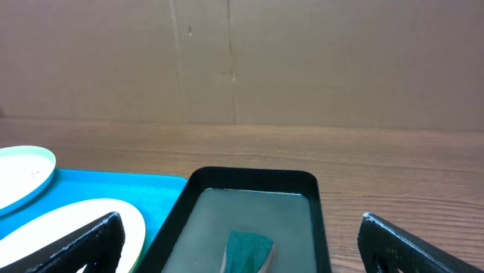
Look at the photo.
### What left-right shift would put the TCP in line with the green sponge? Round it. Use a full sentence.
With respect to the gripper tips, the lateral displacement of the green sponge is 1 centimeter right.

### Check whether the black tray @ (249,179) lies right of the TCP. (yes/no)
Yes

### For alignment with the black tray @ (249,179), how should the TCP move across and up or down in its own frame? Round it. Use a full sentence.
The sideways and vertical offset from the gripper's axis to the black tray @ (249,179) is 1 centimeter to the right and 15 centimeters down.

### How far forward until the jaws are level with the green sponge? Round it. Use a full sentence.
Ignoring sideways offset, the green sponge is ahead of the fingertips along the gripper's pointing direction by 11 centimeters.

